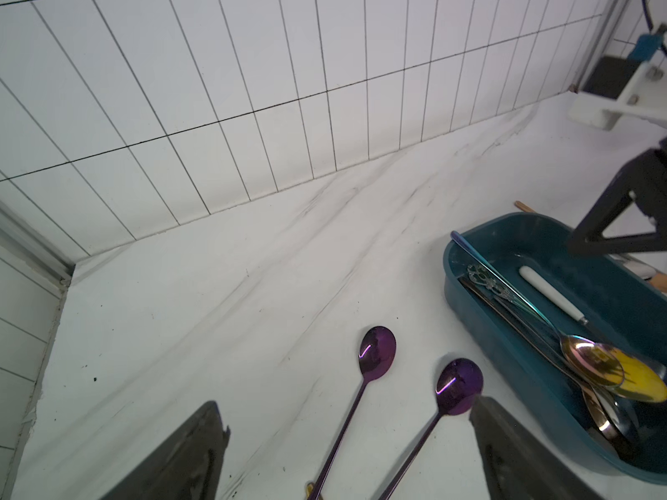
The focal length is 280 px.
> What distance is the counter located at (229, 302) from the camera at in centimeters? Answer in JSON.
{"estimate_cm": 38.1}
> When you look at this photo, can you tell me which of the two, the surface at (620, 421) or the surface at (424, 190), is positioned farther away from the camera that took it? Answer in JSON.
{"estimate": "surface at (424, 190)"}
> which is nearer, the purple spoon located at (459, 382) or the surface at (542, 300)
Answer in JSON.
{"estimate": "purple spoon located at (459, 382)"}
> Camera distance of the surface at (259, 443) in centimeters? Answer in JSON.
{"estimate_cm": 27.3}
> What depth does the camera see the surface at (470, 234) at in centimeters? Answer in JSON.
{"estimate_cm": 33.7}
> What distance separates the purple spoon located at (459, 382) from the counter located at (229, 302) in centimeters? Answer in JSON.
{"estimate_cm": 28.9}
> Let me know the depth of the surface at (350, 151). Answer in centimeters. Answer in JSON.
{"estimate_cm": 56.8}
